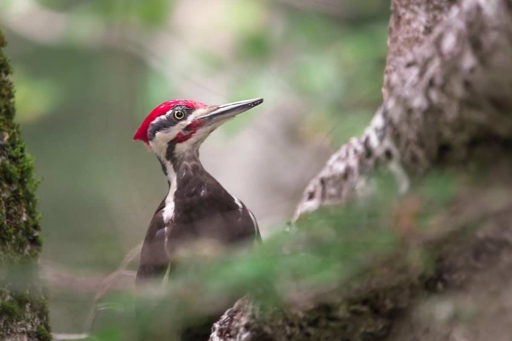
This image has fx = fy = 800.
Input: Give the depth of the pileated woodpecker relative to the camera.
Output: 638 millimetres
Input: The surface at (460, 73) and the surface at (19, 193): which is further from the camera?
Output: The surface at (19, 193)
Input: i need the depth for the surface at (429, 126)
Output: 413 millimetres
